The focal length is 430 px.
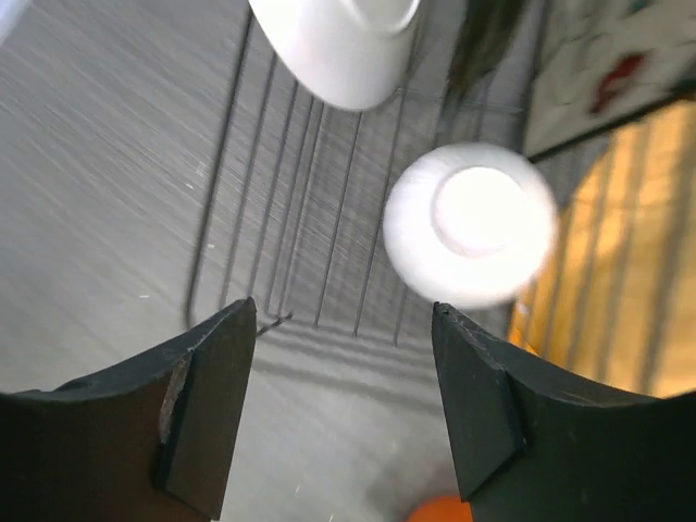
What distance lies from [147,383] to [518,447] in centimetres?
6.6

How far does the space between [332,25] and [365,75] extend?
0.143 feet

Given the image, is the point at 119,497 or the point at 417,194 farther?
the point at 417,194

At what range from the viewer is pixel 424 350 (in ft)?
1.091

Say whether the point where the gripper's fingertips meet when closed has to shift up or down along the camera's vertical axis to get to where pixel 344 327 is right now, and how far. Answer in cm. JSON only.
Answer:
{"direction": "down", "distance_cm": 3.6}

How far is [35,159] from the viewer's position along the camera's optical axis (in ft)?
1.252

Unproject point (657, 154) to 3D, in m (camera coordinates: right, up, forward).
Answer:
(0.221, 0.076, 0.302)

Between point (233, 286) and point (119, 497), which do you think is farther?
point (233, 286)

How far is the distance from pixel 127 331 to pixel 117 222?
0.311 ft

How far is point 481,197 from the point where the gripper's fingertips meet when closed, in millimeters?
138

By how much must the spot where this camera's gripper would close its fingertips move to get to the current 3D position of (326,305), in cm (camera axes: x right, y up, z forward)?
(-1.6, -1.8, 19.4)

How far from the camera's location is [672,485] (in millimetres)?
43

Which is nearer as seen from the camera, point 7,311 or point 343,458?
point 343,458

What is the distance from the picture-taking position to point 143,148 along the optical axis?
37.0 centimetres

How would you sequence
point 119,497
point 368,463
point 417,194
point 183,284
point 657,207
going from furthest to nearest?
point 183,284
point 368,463
point 657,207
point 417,194
point 119,497

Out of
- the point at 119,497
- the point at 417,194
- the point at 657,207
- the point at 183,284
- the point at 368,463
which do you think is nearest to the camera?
the point at 119,497

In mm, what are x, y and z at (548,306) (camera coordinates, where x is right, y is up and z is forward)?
(145, -33, 309)

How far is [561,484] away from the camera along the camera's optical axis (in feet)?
0.206

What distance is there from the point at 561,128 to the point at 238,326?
0.780 ft

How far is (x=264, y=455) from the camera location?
1.124 ft

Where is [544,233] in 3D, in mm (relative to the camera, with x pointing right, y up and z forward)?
(120, 17, 261)

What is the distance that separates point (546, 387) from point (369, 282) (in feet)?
0.875

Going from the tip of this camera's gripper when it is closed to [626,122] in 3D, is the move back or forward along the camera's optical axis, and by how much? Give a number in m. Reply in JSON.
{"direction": "forward", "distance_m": 0.055}

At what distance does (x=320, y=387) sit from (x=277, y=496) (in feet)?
0.309

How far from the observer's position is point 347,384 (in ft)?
1.110

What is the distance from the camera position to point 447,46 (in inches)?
13.51

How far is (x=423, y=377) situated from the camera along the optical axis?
0.332m
